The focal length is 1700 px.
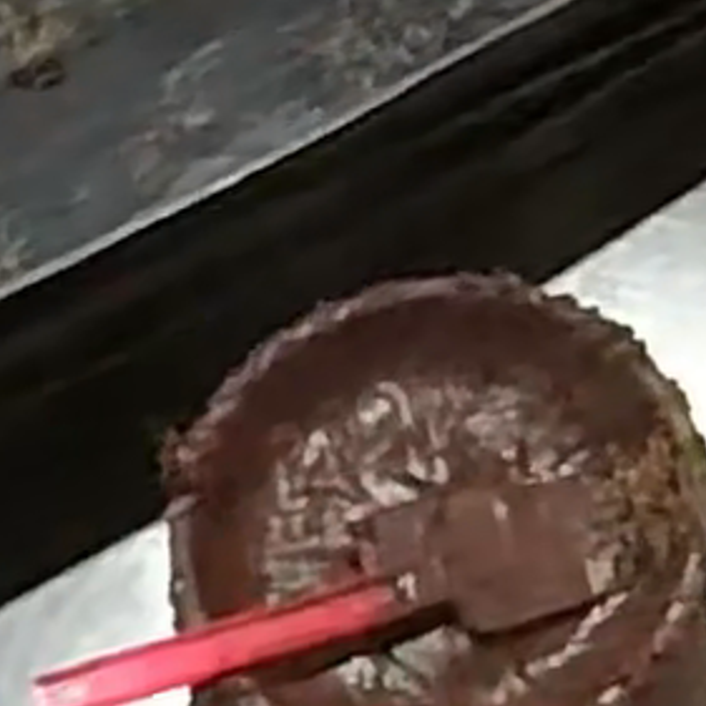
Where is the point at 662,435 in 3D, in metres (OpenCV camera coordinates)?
(0.118, 0.031, 0.657)

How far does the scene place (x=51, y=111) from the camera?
76.5 cm

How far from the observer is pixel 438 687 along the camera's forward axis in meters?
0.654

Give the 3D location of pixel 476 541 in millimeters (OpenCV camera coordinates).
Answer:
(48, 72, 669)

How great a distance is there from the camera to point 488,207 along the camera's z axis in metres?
0.790

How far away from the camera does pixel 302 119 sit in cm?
74.3

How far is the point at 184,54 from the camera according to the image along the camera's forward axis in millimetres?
778

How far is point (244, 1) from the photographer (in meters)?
0.793

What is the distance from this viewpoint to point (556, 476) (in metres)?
0.690

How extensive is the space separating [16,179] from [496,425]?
9.27 inches

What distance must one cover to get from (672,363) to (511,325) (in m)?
0.100

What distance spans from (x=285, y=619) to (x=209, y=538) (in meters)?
0.049

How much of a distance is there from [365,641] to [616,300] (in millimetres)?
211

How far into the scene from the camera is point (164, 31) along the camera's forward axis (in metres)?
0.788

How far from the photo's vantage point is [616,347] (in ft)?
2.220

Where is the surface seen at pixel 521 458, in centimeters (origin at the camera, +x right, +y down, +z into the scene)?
(6.8, 4.2, 69.5)
